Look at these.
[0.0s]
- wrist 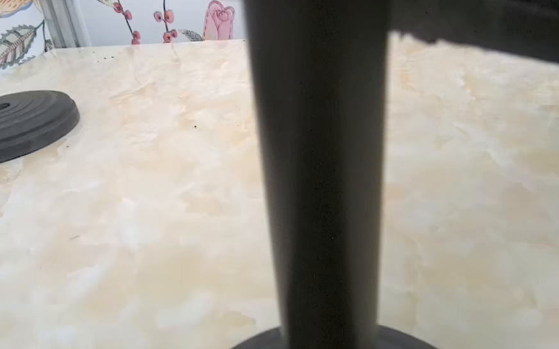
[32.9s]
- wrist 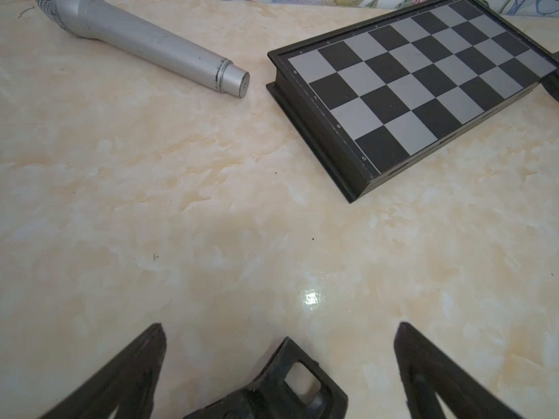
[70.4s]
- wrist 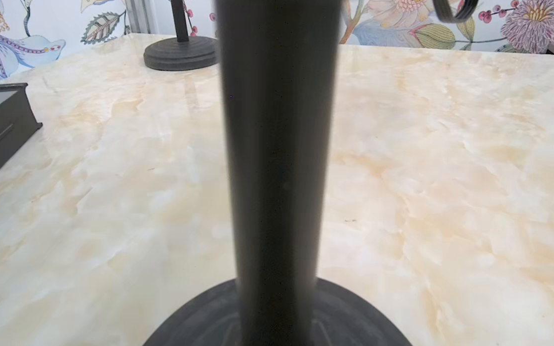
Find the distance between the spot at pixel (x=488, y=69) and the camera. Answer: 414mm
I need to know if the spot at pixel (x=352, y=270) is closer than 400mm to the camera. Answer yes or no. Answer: Yes
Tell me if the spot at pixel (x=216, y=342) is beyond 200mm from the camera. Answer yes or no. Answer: No
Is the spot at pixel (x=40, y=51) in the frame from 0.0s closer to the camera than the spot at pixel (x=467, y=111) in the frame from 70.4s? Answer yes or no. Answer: No
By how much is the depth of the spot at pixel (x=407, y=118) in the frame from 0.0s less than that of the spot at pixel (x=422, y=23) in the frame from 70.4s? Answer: 235mm
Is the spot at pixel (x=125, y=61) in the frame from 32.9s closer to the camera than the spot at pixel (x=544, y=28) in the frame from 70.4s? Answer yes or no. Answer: Yes
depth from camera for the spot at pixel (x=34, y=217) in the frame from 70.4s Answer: 211mm
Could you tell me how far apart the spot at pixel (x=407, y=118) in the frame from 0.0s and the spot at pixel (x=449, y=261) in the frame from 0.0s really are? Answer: 141mm
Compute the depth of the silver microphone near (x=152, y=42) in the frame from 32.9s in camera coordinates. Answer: 219mm
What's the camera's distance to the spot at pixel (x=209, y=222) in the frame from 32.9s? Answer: 192mm
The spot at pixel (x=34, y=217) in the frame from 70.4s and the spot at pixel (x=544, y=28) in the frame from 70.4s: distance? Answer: 669mm
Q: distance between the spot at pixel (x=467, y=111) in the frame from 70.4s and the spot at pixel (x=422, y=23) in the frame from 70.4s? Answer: 294mm
